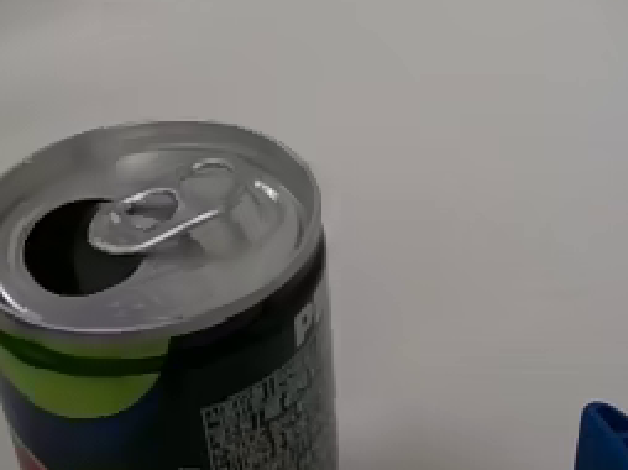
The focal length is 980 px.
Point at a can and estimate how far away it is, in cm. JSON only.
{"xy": [161, 354], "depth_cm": 12.2}
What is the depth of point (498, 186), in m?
0.317
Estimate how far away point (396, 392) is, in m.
0.246
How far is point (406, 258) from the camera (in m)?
0.291
